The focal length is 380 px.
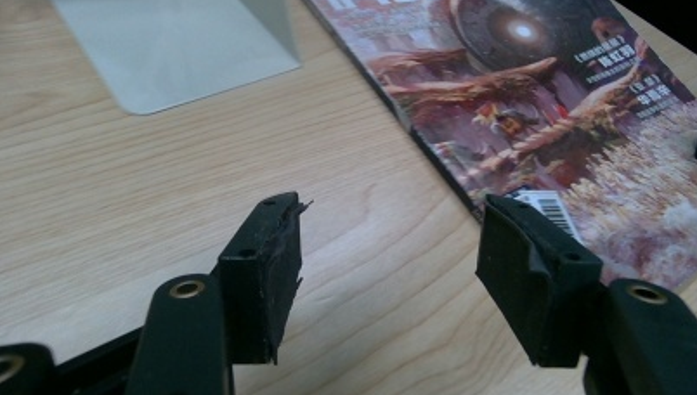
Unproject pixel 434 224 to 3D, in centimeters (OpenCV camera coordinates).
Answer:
(3.5, 1.1, 15.4)

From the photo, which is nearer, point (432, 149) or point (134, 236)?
point (134, 236)

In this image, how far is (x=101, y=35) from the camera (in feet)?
0.59

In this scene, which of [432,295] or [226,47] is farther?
[226,47]

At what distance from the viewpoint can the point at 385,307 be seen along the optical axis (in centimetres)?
12.9

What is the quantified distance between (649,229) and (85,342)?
0.23 metres

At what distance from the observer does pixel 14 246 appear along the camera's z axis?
0.12 metres

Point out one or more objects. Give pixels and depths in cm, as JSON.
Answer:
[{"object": "rack", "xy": [172, 45], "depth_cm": 18.5}, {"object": "magazine", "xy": [541, 104], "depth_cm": 20.7}]

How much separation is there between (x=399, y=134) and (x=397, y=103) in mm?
17

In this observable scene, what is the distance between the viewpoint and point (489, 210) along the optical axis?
0.09 m

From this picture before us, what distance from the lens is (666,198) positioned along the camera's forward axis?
0.606ft

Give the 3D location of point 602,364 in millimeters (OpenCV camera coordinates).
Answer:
(43, 28, 63)

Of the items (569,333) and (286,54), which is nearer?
(569,333)

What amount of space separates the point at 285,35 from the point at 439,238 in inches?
5.10

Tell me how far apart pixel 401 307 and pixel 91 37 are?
186 millimetres

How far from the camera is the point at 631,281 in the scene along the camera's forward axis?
2.56 inches

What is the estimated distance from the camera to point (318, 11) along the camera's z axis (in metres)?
0.22

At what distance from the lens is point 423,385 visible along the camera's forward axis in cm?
11.7
